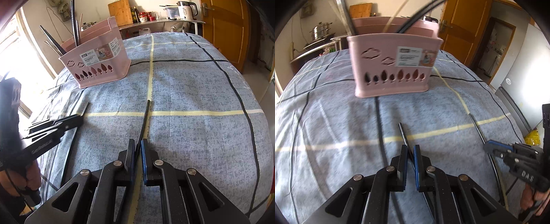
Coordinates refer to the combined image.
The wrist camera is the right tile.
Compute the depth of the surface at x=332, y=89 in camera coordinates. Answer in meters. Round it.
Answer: 0.17 meters.
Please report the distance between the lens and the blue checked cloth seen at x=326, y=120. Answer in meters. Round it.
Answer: 0.13 meters.
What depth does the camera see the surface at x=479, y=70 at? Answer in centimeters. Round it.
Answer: 257 centimeters.
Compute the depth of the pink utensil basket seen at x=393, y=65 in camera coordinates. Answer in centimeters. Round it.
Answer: 15 centimeters.
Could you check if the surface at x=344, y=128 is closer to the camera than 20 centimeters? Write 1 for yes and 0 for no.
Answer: 1
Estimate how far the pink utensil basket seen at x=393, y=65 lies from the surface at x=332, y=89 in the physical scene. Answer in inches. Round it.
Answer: 6 inches.
